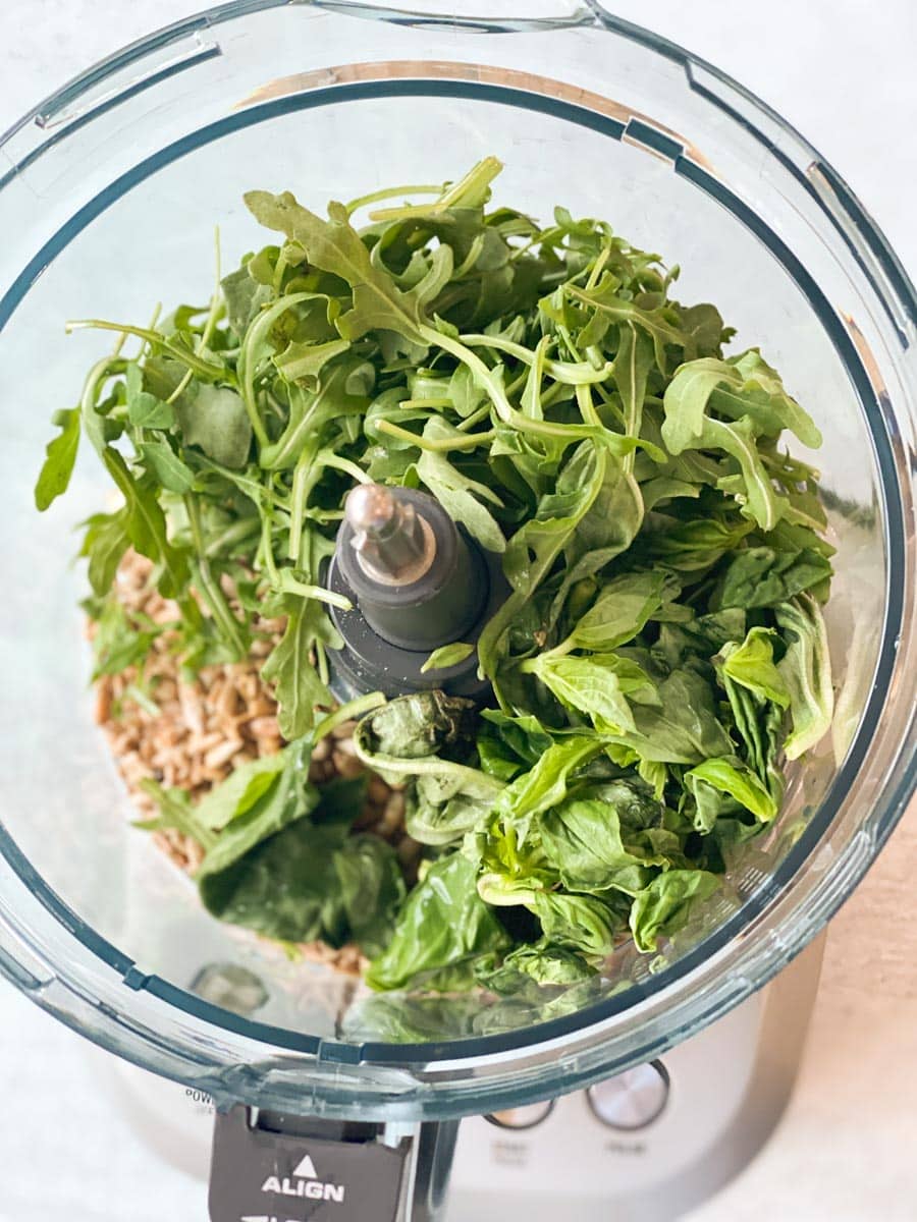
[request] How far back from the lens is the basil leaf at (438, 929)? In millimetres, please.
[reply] 489
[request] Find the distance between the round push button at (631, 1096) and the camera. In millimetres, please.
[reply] 528
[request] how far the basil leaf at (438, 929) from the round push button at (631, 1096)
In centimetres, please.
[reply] 8.7
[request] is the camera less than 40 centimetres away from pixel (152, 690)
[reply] no
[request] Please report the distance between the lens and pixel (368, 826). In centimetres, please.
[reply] 55.6
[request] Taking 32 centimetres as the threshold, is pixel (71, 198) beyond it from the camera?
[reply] yes
